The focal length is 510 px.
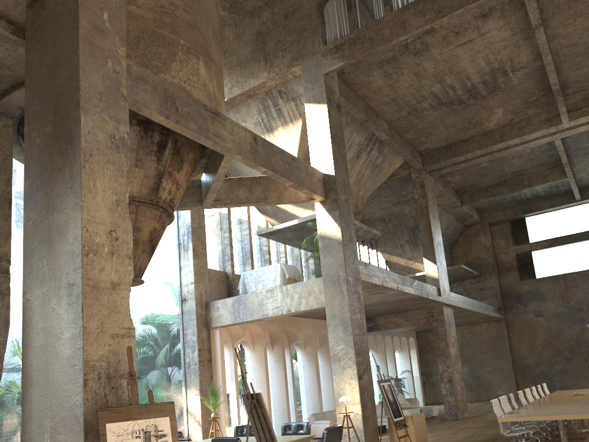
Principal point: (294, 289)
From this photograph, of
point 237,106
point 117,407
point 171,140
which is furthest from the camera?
point 237,106

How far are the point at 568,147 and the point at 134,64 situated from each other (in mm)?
17105

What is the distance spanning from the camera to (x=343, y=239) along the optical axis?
11.3m

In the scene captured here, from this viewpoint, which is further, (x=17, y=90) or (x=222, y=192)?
(x=222, y=192)

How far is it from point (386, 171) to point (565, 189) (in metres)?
10.8

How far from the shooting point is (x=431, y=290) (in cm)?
1675

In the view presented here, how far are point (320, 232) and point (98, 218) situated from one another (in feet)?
22.7

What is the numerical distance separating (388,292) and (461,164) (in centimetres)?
711

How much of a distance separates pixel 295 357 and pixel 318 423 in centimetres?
4940

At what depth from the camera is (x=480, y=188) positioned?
877 inches

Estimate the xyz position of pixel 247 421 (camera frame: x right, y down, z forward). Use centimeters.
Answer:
(-448, 1247, 4773)

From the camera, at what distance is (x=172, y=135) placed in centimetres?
867

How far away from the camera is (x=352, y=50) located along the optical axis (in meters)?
11.7

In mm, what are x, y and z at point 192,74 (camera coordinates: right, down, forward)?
(-1704, -3605, 8485)

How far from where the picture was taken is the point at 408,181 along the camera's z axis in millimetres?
19280

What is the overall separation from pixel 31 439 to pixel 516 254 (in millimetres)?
24345

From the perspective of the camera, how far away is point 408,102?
14.7 meters

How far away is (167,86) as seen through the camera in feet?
25.5

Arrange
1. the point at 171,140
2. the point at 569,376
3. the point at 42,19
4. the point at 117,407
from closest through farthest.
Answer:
the point at 117,407, the point at 42,19, the point at 171,140, the point at 569,376

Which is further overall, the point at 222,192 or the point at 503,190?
the point at 503,190

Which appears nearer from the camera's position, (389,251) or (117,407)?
(117,407)

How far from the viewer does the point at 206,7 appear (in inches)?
364

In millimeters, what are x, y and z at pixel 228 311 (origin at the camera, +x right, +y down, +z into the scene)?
(-1750, 591, 13429)
